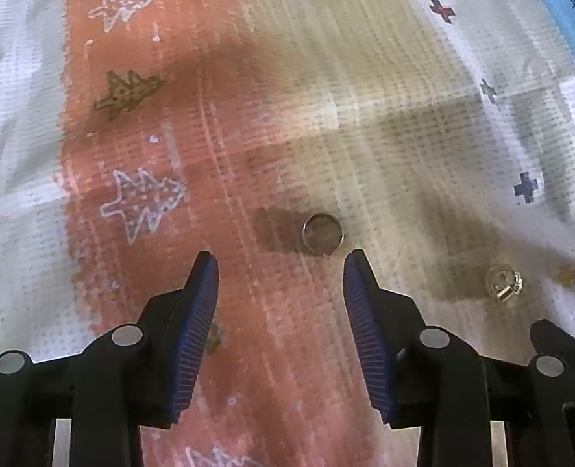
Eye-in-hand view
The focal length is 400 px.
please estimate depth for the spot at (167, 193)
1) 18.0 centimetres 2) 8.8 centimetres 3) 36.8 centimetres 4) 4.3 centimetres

1

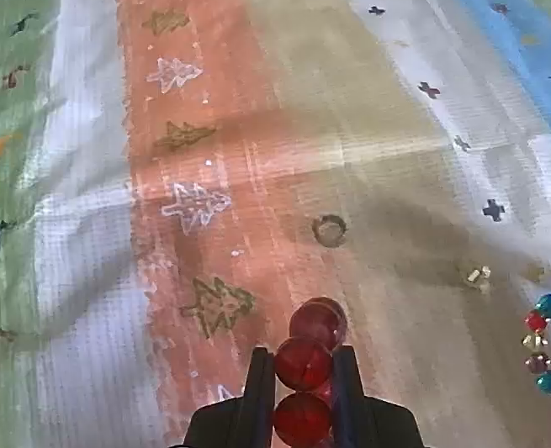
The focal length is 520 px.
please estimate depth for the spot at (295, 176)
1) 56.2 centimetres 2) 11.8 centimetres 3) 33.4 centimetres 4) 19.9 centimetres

3

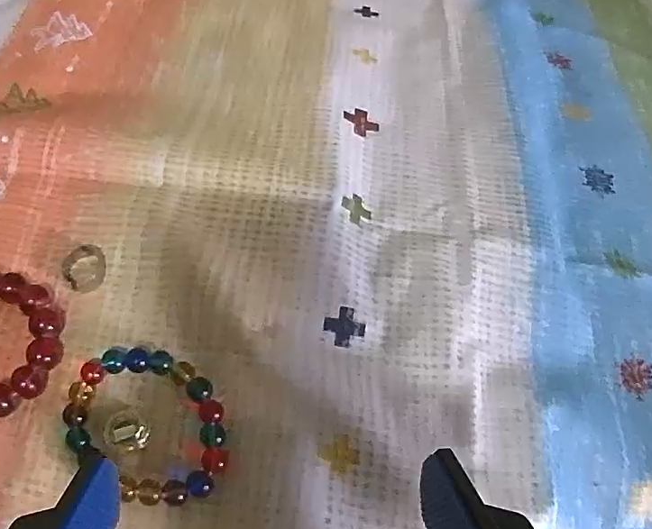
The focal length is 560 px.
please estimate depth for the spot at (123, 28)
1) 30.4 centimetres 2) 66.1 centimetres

1

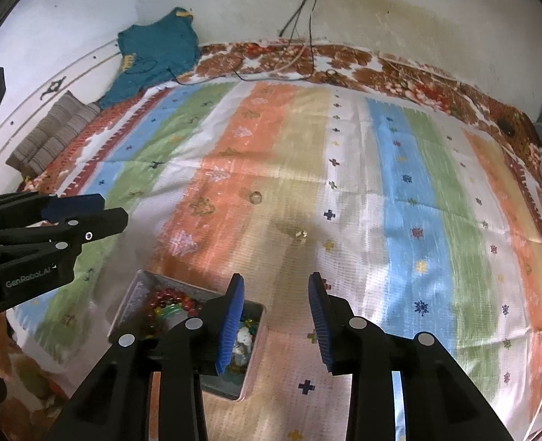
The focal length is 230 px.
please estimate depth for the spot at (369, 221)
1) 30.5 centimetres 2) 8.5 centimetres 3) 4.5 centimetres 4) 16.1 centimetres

1

